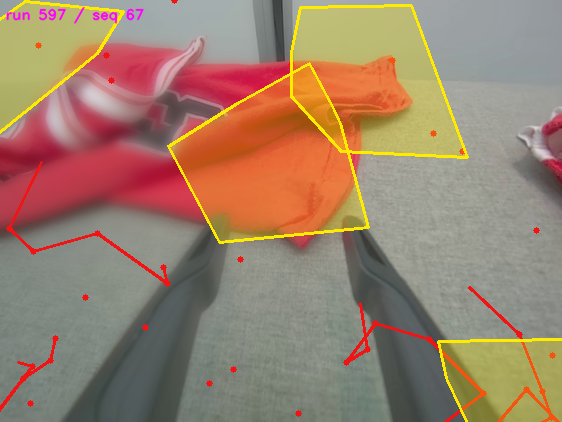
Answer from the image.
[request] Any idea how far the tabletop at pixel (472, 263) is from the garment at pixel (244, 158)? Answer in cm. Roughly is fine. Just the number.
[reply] 14
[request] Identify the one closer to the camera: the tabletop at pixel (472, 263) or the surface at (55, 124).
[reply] tabletop at pixel (472, 263)
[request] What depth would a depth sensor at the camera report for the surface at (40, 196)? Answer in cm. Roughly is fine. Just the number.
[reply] 15
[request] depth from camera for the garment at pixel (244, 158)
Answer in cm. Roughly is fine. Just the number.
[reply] 19
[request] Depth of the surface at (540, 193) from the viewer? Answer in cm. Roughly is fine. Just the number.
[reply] 16
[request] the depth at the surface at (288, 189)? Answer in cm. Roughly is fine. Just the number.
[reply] 15
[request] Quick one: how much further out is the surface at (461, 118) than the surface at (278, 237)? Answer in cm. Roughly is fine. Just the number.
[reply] 8
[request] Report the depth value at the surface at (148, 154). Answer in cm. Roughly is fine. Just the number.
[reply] 16
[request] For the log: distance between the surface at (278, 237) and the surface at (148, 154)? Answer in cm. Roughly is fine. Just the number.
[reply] 9
